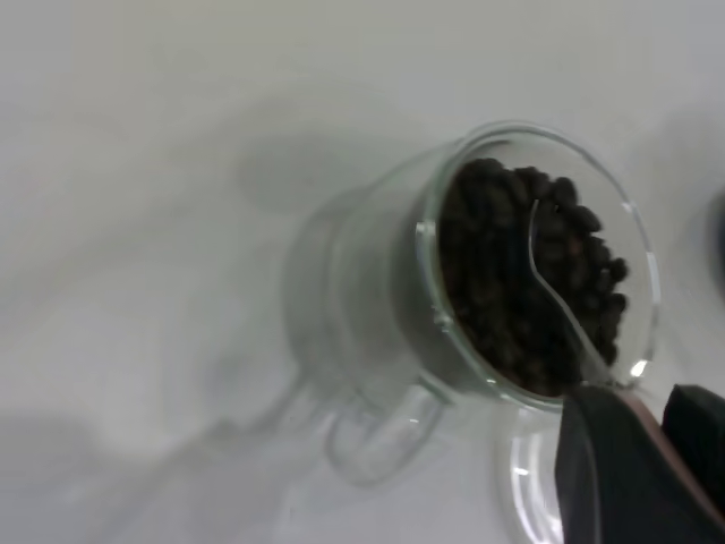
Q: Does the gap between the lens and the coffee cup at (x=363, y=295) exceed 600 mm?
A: No
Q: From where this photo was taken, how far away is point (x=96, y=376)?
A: 218 mm
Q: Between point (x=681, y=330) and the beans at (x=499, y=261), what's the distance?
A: 173 mm
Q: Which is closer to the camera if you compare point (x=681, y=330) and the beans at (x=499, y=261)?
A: The beans at (x=499, y=261)
